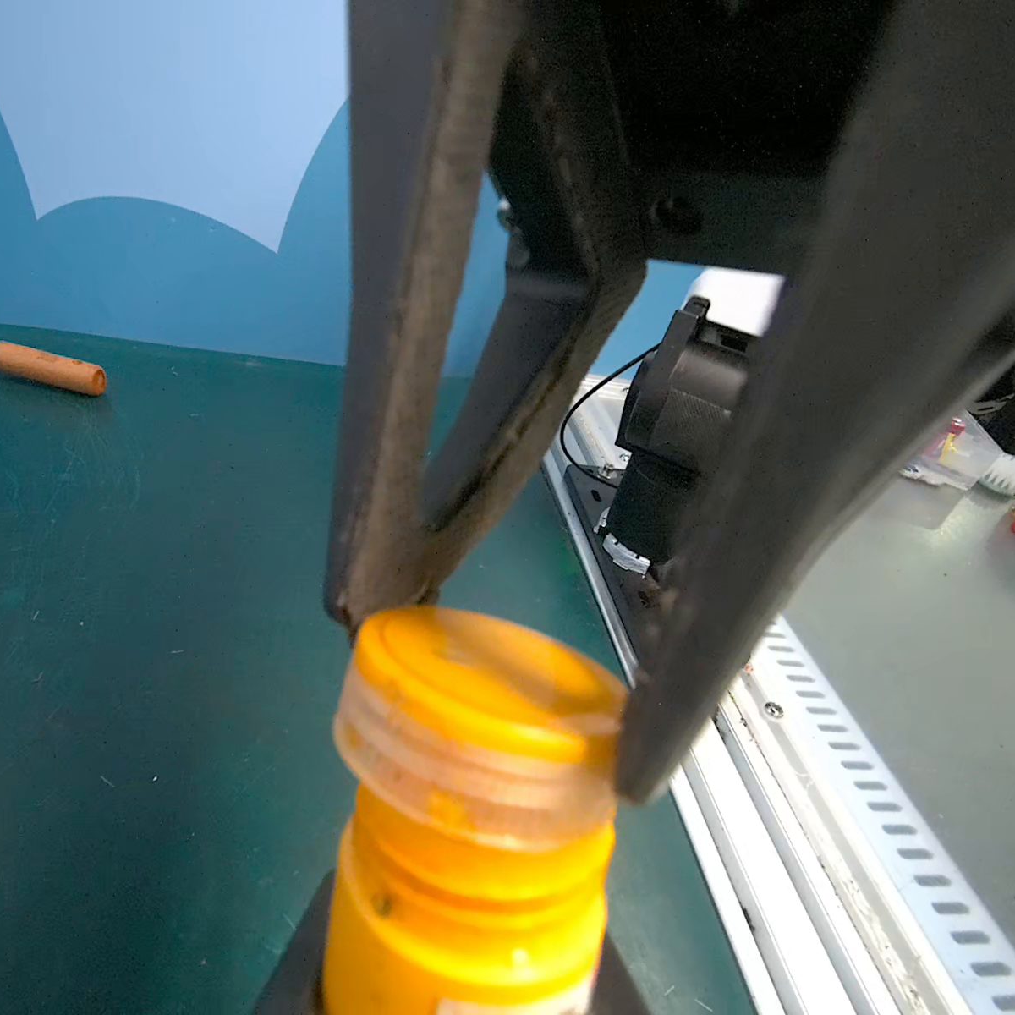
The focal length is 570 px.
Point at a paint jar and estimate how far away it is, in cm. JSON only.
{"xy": [476, 727], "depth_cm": 6.0}
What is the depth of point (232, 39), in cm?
42.7
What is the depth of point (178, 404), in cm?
44.7
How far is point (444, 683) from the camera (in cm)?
6.5
